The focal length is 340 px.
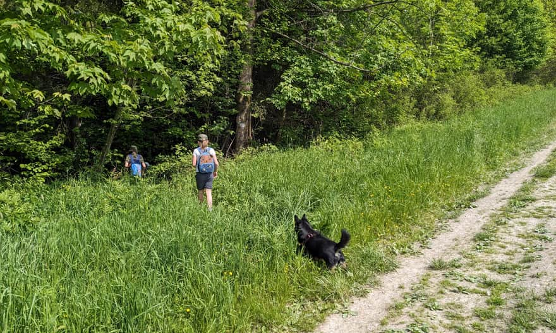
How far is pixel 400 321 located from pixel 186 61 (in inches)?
418

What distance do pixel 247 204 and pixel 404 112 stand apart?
37.7 ft

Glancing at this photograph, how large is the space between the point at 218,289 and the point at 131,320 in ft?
2.83

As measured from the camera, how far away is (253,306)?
11.3 feet

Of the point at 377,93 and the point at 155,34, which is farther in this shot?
the point at 377,93

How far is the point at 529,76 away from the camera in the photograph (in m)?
34.0

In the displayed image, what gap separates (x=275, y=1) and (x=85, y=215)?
9.67 metres

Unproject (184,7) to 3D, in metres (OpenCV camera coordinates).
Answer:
(-2.22, -3.76, 8.01)

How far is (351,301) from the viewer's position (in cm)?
376

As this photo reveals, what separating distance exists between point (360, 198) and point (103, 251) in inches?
162

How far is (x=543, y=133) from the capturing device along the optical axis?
12766 mm

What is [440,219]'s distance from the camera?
233 inches

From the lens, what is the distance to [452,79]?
60.2 feet

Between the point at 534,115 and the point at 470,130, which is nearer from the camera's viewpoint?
the point at 470,130

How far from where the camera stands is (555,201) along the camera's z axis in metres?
6.02

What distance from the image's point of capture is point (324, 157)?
886cm

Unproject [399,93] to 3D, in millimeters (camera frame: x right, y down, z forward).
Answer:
(5638, -3398, 15711)

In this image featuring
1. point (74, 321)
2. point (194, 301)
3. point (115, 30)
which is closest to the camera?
point (74, 321)

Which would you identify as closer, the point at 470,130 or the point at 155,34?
the point at 155,34

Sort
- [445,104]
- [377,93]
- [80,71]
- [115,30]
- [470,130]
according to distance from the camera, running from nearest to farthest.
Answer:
1. [80,71]
2. [115,30]
3. [470,130]
4. [377,93]
5. [445,104]

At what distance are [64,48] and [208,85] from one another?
4961 mm

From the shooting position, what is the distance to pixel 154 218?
5.03 m

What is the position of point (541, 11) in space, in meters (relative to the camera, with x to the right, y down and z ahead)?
(24.53, -14.45, 31.52)
